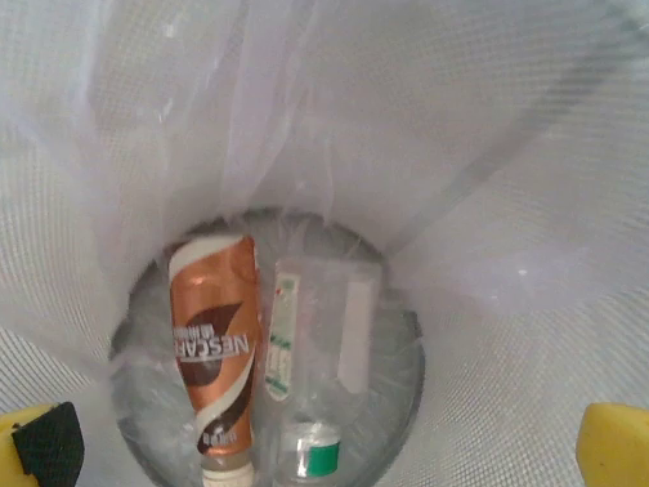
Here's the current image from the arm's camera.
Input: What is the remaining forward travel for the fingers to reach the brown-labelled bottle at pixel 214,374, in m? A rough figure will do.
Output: Something like 0.17 meters.
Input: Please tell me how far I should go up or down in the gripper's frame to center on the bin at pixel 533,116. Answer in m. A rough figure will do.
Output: Move the gripper 0.04 meters up.
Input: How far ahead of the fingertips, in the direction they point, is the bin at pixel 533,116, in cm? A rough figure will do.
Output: Something like 9 centimeters.
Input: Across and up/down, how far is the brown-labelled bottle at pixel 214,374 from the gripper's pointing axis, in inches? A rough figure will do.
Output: Shift 3 inches left and 5 inches down.
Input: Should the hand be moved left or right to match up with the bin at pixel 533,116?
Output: Right, I think.
